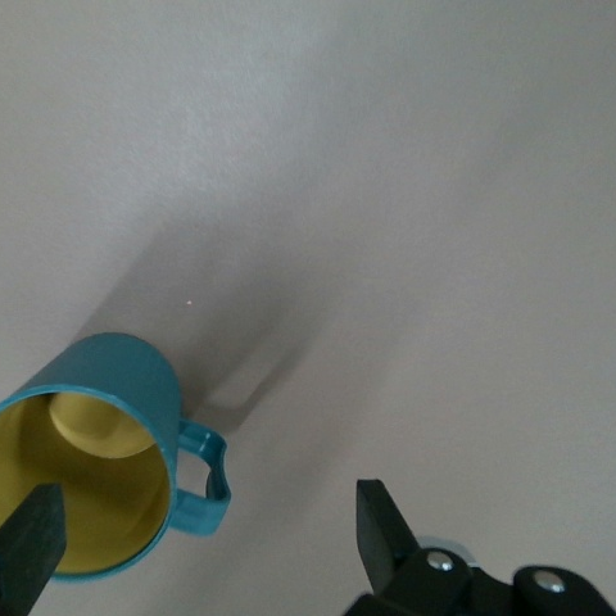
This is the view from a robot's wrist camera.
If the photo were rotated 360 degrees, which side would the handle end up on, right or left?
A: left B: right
A: left
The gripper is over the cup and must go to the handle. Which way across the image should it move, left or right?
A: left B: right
B: right
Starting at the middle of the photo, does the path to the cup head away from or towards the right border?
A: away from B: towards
A: away from
